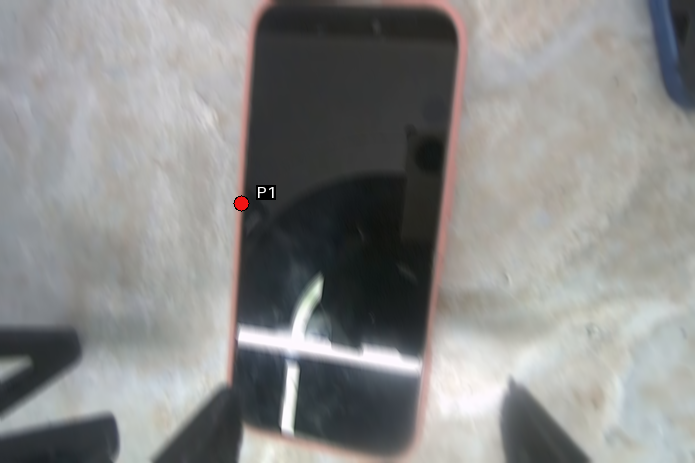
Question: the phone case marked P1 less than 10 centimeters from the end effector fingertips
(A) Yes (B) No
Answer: (A) Yes

